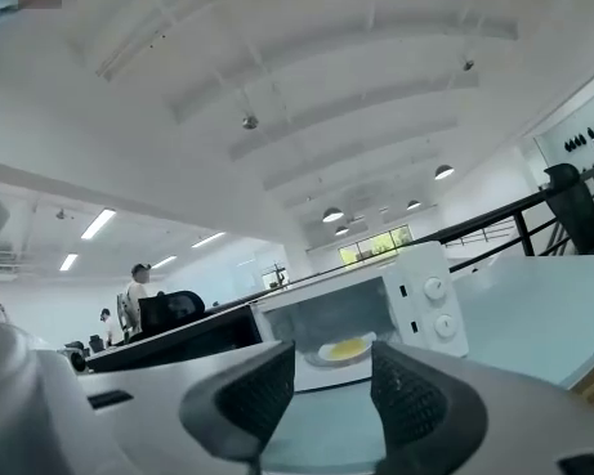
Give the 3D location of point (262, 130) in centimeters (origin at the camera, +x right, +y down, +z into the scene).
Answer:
(-65.3, -188.8, 323.9)

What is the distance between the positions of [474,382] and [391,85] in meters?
4.206

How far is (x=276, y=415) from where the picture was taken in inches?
2.90

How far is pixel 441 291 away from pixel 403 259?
91 mm

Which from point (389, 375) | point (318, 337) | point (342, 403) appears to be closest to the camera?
point (389, 375)

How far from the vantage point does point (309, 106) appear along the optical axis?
2.978 meters

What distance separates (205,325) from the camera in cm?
31.2

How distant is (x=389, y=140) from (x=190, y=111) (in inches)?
162.70

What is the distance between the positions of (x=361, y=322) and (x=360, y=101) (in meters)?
3.829

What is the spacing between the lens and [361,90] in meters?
2.823

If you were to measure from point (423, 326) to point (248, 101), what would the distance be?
10.639 ft

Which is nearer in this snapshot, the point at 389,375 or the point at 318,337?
the point at 389,375

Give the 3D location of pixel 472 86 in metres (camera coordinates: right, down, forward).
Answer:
(3.596, -3.355, 2.538)

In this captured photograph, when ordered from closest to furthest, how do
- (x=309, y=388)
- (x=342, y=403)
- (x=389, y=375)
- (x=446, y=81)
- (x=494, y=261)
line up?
(x=389, y=375), (x=342, y=403), (x=309, y=388), (x=494, y=261), (x=446, y=81)

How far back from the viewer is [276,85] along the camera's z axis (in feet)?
8.090

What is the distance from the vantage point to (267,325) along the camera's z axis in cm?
43.5

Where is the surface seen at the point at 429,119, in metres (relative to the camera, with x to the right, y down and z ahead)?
(2.978, -2.829, 3.480)

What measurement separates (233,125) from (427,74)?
3556 mm

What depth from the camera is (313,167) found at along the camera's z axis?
444.5 cm

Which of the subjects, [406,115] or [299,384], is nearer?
[299,384]

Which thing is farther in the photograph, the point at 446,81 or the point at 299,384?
the point at 446,81

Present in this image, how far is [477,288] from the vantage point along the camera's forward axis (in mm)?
541

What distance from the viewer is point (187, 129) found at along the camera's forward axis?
8.828 ft
